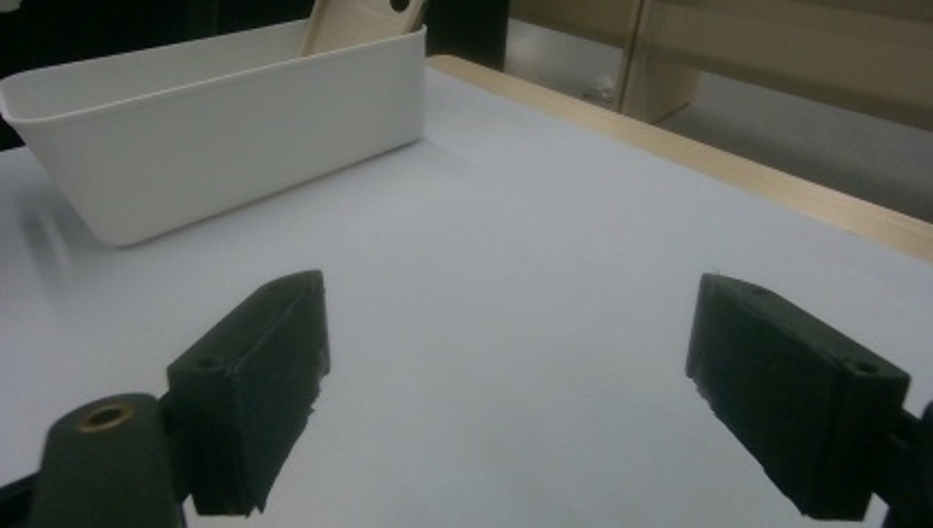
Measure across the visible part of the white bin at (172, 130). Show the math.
Physical size: about 25.4 cm
Edges: (42, 164), (420, 94)
Size in the image = sqrt((420 - 42)^2 + (164 - 94)^2) = 384 px
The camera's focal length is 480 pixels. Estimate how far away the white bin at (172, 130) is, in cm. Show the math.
Depth = focal length * physical size / size in the image = 480 * 25.4 / 384 = 31.8 cm
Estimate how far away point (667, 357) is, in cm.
24.8
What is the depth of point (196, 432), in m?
0.06
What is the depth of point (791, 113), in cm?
206.9
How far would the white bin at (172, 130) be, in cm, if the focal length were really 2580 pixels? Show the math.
Depth = focal length * physical size / size in the image = 2580 * 25.4 / 384 = 170.7 cm
